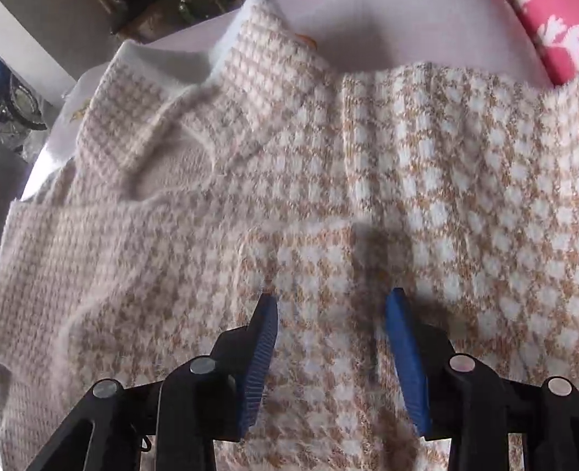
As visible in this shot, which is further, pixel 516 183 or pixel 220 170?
pixel 220 170

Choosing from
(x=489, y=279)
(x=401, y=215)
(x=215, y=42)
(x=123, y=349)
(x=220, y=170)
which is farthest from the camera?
(x=215, y=42)

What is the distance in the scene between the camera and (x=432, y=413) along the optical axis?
0.064 meters

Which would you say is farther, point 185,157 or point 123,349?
point 185,157

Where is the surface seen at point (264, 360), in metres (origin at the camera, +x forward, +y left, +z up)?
(0.096, 0.008, -0.037)

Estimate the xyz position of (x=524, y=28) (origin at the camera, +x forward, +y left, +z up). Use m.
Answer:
(0.157, -0.156, 0.142)

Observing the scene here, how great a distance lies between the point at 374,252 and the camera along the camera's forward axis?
5.22 inches

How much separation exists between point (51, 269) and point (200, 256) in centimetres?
17.4

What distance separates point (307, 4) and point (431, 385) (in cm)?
32.4

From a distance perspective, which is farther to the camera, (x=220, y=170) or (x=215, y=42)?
(x=215, y=42)

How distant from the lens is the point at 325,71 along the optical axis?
177 mm

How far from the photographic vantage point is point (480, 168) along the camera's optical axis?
0.408ft

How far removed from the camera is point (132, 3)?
78.5cm

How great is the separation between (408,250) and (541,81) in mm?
126

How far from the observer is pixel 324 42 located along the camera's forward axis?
0.228 m

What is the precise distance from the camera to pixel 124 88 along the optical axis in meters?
0.258

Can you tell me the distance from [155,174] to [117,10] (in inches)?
40.80

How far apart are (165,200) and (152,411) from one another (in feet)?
0.497

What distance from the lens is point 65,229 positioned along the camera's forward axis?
0.821 ft

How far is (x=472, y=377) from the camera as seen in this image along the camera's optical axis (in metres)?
0.066

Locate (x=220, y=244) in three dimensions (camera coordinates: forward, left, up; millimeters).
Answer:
(175, 36, -5)

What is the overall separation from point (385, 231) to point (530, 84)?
0.117 metres

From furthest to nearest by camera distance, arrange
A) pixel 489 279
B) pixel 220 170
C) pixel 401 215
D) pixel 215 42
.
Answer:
pixel 215 42
pixel 220 170
pixel 401 215
pixel 489 279
